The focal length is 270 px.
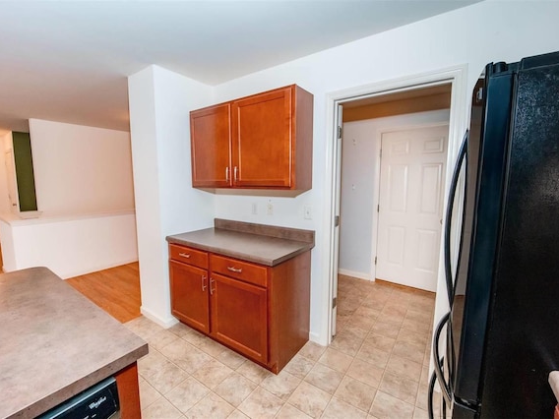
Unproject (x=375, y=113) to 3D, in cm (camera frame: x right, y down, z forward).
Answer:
(123, -124, 355)

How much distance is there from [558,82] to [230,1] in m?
1.48

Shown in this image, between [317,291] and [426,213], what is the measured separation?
192 cm

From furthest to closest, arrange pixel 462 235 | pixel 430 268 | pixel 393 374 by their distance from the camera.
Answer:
pixel 430 268 → pixel 393 374 → pixel 462 235

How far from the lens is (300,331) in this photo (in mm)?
2202

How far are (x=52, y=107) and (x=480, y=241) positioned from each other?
463 centimetres

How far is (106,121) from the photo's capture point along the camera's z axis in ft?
14.1

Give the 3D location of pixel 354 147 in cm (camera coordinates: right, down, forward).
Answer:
(103, -87, 380)

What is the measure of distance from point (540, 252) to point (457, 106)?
116 cm

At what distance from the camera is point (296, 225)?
7.72 feet

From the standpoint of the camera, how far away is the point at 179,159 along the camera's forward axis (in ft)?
8.26

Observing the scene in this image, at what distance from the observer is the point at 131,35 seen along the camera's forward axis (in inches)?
69.8

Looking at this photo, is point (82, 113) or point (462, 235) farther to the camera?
point (82, 113)

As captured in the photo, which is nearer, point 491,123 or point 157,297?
point 491,123

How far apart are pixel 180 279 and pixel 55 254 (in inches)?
102

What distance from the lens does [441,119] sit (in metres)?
3.17

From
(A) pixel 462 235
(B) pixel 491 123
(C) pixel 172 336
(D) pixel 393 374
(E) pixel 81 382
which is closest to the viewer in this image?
(E) pixel 81 382

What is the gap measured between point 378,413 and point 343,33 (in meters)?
2.42

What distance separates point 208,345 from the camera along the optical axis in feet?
7.41

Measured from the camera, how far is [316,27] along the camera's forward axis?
5.74 feet

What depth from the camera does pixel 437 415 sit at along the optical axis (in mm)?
1668

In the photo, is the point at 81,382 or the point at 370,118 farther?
the point at 370,118

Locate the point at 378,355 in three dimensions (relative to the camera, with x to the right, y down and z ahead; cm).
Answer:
(78, 116, 220)
